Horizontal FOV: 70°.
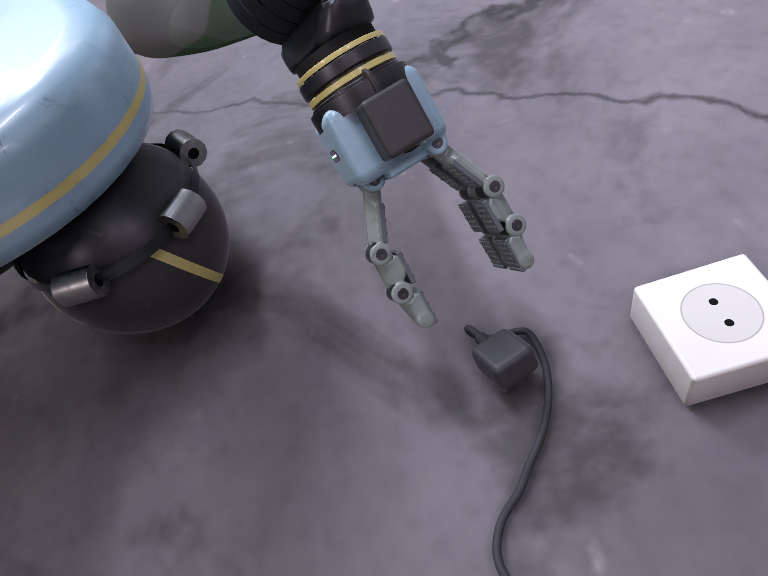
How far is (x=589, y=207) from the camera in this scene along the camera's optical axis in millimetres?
524

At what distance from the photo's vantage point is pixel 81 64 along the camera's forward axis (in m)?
0.407

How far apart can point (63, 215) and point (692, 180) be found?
0.535 m

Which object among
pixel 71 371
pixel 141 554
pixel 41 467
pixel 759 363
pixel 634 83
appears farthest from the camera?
pixel 634 83

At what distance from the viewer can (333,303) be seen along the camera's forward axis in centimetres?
53.5

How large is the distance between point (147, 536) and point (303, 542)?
134mm

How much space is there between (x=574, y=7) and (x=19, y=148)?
2.256ft

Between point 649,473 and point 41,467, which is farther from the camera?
point 41,467

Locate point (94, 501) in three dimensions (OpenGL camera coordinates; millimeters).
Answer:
(-246, -182, -470)

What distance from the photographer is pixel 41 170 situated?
1.255ft

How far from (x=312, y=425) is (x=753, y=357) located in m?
0.324

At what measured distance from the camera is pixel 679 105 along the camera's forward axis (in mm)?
576

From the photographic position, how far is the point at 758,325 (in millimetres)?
370

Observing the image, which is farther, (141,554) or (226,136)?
(226,136)

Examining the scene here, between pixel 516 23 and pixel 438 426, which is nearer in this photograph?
pixel 438 426

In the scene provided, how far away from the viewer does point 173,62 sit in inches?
38.47

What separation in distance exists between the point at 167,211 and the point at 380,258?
0.198 metres

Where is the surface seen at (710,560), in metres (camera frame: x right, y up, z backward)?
(0.196, -0.164, -0.332)

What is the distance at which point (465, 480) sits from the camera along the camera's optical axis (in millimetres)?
399

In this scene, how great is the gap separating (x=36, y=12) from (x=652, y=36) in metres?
0.653

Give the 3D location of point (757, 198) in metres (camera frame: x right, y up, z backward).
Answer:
(0.326, 0.078, -0.481)

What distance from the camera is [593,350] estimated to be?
0.434 m

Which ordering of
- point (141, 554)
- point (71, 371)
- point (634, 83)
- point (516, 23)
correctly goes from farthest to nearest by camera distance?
point (516, 23) → point (634, 83) → point (71, 371) → point (141, 554)
